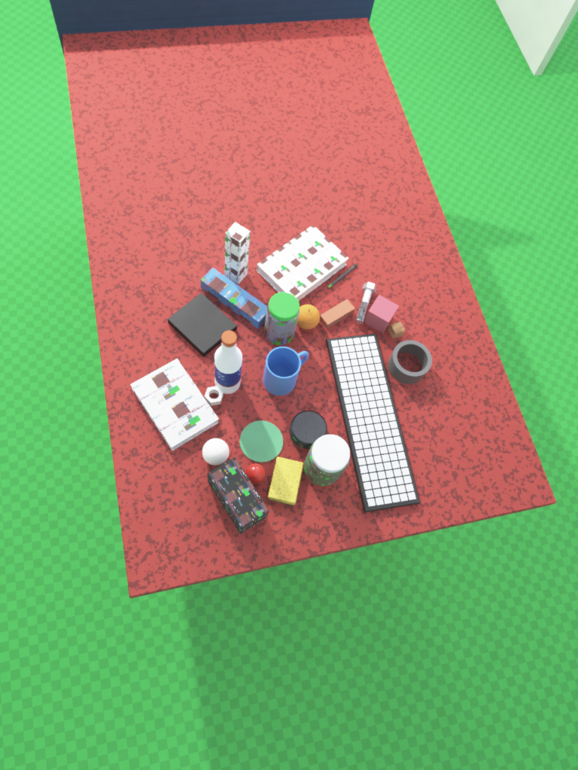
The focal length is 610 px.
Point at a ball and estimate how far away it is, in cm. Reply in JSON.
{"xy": [215, 452], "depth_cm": 131.1}
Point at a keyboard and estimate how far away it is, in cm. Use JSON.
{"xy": [372, 423], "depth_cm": 142.4}
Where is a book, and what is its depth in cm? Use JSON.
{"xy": [174, 404], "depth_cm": 137.9}
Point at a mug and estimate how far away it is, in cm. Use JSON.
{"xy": [282, 367], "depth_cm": 146.8}
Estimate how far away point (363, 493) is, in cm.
135.5
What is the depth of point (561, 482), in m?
2.302
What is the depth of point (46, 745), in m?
1.797
